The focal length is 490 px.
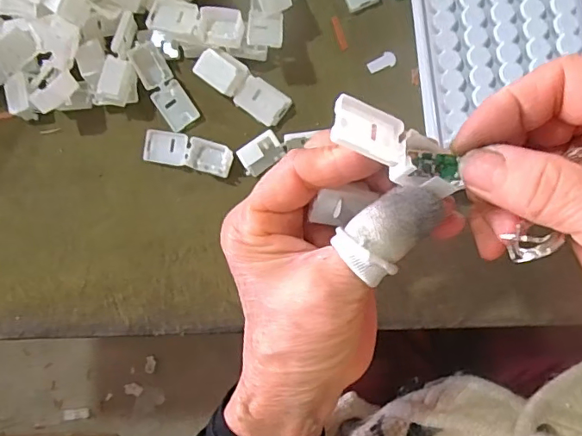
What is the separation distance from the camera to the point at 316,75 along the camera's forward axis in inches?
11.82

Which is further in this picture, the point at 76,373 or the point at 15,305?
the point at 76,373

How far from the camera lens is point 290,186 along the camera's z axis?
196 millimetres

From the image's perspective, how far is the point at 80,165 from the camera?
313 millimetres

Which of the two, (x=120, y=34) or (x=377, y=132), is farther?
(x=120, y=34)

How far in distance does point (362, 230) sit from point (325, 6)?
0.176m

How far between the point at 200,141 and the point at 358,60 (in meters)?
0.108

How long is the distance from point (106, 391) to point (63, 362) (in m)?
0.126

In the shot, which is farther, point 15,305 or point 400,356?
point 400,356

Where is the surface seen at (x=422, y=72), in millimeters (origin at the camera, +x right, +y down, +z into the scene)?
(76, -84, 281)

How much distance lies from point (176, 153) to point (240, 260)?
0.119 m

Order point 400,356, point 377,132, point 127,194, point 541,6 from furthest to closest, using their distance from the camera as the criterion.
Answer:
point 400,356, point 127,194, point 541,6, point 377,132

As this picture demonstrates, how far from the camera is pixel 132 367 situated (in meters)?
1.036

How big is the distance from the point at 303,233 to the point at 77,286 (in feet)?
0.556

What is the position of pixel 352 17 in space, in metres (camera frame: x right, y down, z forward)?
(0.038, -0.123, 0.299)

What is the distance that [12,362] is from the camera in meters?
1.131

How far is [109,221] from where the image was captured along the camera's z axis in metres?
0.309

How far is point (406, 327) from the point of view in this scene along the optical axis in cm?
28.1

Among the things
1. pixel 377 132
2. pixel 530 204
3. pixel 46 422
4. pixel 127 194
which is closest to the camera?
pixel 530 204

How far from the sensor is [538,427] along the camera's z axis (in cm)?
28.0

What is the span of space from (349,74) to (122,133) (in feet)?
0.484

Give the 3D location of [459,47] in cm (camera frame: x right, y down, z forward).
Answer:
(9.4, -9.5, 27.1)

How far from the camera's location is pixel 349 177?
190mm
